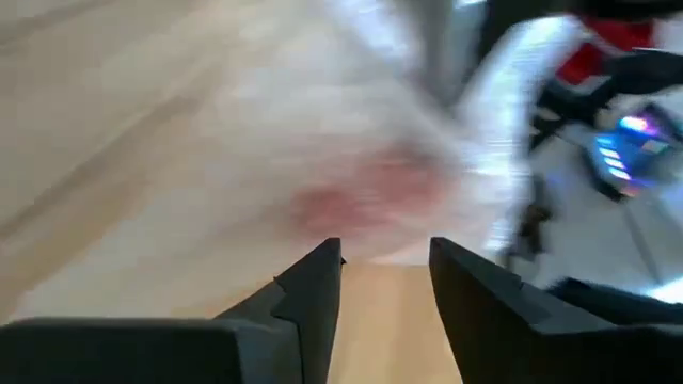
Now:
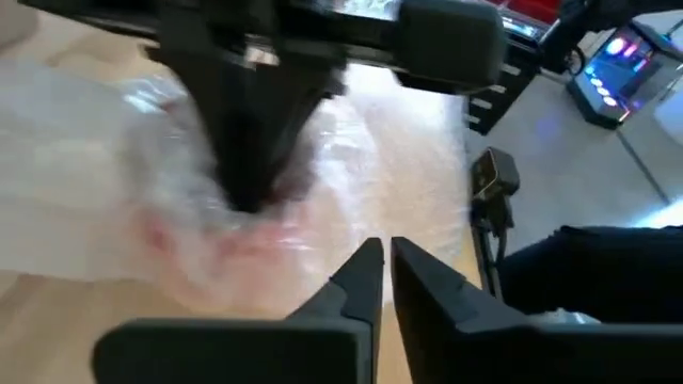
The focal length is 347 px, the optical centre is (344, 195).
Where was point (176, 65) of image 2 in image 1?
moved
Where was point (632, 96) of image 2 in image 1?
[641, 173]
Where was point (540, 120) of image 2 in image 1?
[550, 176]
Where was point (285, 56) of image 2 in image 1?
moved
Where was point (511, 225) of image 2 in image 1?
[545, 252]
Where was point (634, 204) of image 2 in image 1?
[627, 278]
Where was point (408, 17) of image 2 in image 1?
moved
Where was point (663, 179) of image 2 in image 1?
[658, 260]
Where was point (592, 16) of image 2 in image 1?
[637, 79]
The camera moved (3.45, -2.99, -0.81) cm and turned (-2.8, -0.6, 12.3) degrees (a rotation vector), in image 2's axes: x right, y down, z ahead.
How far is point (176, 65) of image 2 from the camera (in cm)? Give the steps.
Match in image 1: it moved, so can't triangulate
Depth by eye ≈ 13.8 cm
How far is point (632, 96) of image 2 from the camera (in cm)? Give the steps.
Match in image 1: (641, 173)
Lens distortion: small
Corrected for the turn = (641, 173) rotated by (2.8, 0.6, -12.3) degrees = (636, 91)
Shift in y = 91 - 96 = -5 px, too small to triangulate
Depth by eye ≈ 267.8 cm
